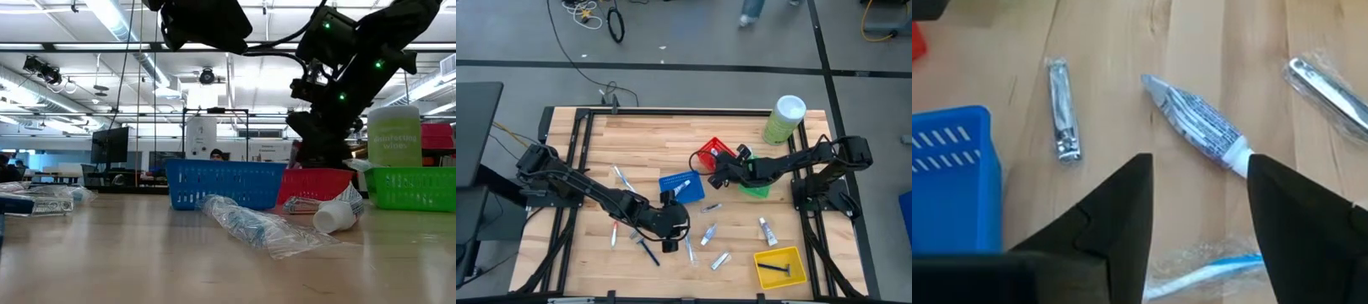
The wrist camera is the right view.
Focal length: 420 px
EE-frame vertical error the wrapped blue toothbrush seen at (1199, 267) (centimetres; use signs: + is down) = 11.5
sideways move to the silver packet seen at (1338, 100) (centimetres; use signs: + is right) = 10.8
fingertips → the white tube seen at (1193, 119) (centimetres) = 15.6
